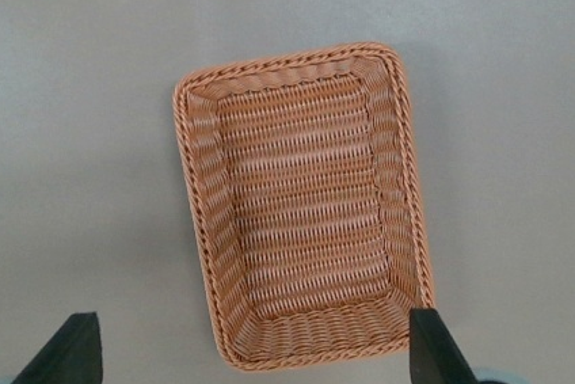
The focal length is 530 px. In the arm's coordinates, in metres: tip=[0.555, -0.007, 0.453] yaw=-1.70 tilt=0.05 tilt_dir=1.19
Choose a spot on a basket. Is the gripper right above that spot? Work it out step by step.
Basket: at (297, 143)
Spot straight below the gripper: (297, 140)
Offset right in the picture: about 0.000 m
Offset up in the picture: about -0.003 m
Picture right, in the arm's axes = (cos(yaw), sin(yaw)) = (cos(-1.70), sin(-1.70)) = (-0.129, -0.992)
Picture up, in the arm's axes = (-sin(yaw), cos(yaw)) = (0.992, -0.129)
Move = offset right * picture right + offset up * picture up = 0.000 * (-0.129, -0.992) + (-0.003) * (0.992, -0.129) = (-0.003, 0.000) m
New position = tip + move = (0.555, -0.007) + (-0.003, 0.000) = (0.552, -0.007) m
Distance to move = sqrt((-0.003)^2 + 0.000^2) = 0.003 m
Lined up (within 0.02 m)? 0.003 < 0.02, so yes
